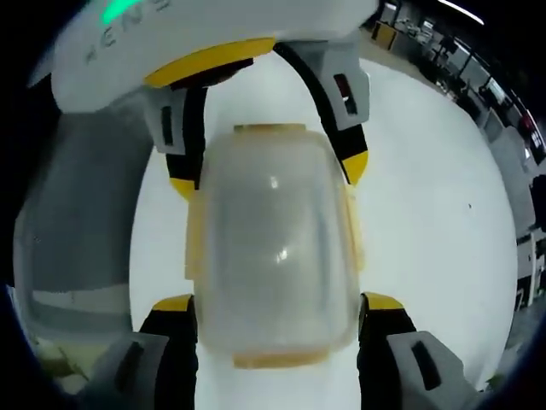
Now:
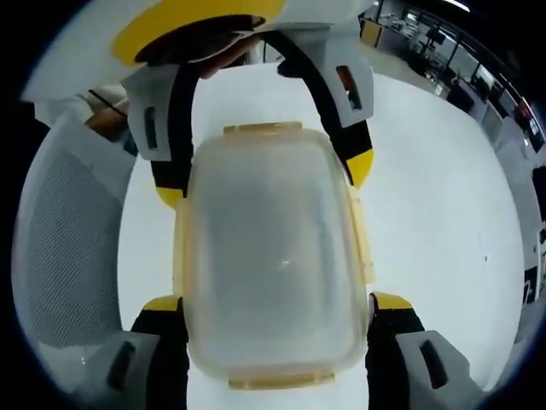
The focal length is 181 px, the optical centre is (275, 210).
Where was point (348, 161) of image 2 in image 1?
on the gripper
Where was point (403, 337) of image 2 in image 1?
on the gripper
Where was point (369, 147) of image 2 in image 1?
on the gripper
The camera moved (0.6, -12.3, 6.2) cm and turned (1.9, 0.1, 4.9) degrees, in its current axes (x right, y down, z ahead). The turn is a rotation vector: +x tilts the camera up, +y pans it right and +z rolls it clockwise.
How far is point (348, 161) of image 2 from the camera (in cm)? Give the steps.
Same point in image 1: it moves with the camera, so can't triangulate
Estimated depth ≈ 9.7 cm
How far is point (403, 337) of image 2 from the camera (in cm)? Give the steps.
Same point in image 1: it moves with the camera, so can't triangulate
Estimated depth ≈ 4.7 cm
